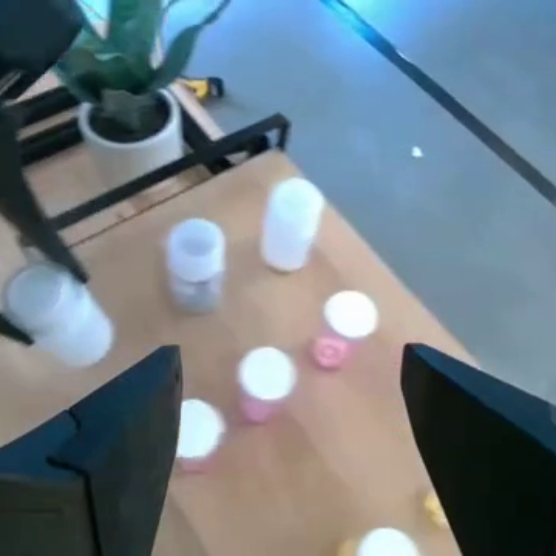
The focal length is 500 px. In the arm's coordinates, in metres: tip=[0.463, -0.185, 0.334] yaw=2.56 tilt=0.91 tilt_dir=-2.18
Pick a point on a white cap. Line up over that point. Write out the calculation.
White cap: at (267, 372)
Going straight down, the gripper lands at: (257, 495)
Offset right in the image ≈ 0.003 m
Offset up in the image ≈ 0.046 m
Image right, in the arm's axes = (cos(yaw), sin(yaw)) = (cos(2.56), sin(2.56)) = (-0.836, 0.549)
Image up, in the arm's axes = (-sin(yaw), cos(yaw)) = (-0.549, -0.836)
Move = offset right · image right + offset up · image up = 0.003 · (-0.836, 0.549) + 0.046 · (-0.549, -0.836) = (-0.028, -0.037) m
Target = tip + move = (0.463, -0.185) + (-0.028, -0.037) = (0.435, -0.222) m
Distance to move = √((-0.028)² + (-0.037)²) = 0.046 m
Lined up to begin with (within 0.02 m)? 0.046 ≥ 0.02, so no
